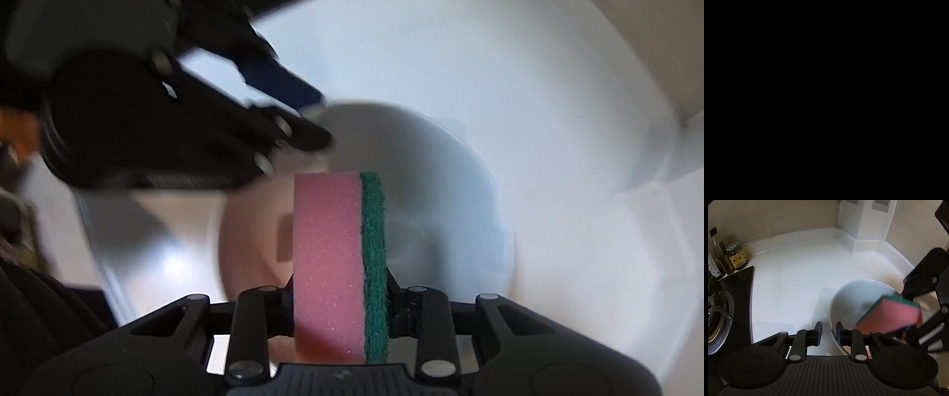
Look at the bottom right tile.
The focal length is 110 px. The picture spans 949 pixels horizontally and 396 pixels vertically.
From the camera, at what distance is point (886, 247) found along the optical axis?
371 millimetres

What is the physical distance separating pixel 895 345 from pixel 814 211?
1.533 ft

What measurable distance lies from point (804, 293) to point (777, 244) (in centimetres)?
27.0

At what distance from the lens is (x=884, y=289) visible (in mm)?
192

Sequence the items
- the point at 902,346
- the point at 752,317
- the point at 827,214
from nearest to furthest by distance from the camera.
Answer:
the point at 902,346 → the point at 752,317 → the point at 827,214

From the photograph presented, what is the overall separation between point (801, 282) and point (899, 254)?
0.365 metres

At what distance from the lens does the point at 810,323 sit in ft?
0.742

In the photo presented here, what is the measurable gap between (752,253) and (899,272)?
57.9 centimetres

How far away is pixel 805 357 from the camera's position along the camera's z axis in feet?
0.199

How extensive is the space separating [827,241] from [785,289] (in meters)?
0.288

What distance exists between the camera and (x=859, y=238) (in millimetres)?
338

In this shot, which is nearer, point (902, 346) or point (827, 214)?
point (902, 346)

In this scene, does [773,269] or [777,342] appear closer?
[777,342]

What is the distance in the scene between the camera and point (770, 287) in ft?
0.879

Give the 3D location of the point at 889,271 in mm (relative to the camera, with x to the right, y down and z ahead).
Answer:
(223, -110, 358)

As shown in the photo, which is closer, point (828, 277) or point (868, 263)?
point (828, 277)

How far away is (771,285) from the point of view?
0.271 meters

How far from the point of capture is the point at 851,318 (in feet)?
0.723

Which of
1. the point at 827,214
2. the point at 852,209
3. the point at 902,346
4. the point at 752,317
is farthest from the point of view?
the point at 827,214

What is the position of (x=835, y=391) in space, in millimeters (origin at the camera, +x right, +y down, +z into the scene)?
(3, 39, 36)

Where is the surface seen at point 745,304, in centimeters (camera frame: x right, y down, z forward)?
(-21.6, 0.8, 22.7)

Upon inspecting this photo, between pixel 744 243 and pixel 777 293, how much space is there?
291 mm

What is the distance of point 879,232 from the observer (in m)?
0.338
